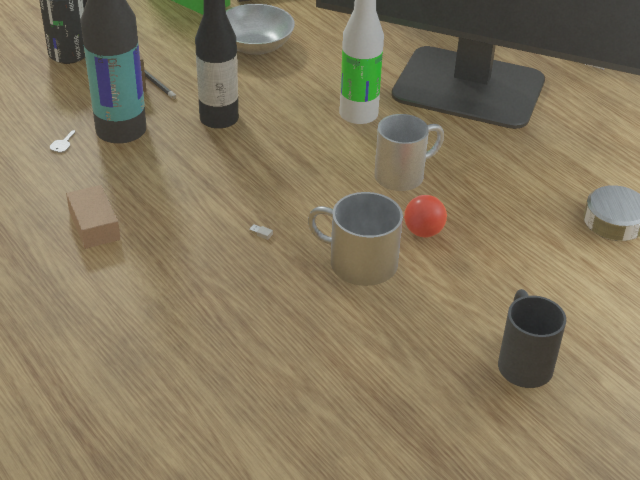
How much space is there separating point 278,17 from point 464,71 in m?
0.336

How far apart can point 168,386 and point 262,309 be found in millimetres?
164

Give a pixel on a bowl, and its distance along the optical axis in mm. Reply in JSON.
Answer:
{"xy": [260, 27], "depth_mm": 1841}

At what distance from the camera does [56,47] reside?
1.733 meters

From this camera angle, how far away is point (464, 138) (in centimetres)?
163.3

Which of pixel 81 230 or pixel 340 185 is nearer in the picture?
pixel 81 230

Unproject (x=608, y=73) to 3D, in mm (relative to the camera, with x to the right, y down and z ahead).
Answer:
(473, -273, 1779)

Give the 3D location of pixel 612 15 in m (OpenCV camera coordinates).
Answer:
(0.422, -0.324, 1.567)

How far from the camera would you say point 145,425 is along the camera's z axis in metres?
1.210

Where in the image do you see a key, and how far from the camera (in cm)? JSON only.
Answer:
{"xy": [61, 144], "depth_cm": 159.0}

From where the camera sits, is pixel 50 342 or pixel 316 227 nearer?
pixel 50 342

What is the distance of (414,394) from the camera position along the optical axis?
125.4 cm

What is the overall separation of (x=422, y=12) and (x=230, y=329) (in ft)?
2.090

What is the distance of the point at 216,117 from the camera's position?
162.2cm

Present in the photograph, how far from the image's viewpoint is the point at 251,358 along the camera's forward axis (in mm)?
1289

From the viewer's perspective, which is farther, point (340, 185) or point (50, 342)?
point (340, 185)

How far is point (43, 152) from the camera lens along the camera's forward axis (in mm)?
1580

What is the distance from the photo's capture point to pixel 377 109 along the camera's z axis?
1658 mm

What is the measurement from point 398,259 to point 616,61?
0.490 metres
